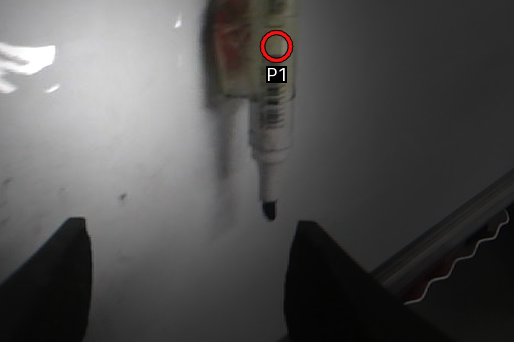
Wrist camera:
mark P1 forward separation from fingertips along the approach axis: 0.061m.
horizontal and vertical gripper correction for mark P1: Right: 0.026m, up: 0.030m.
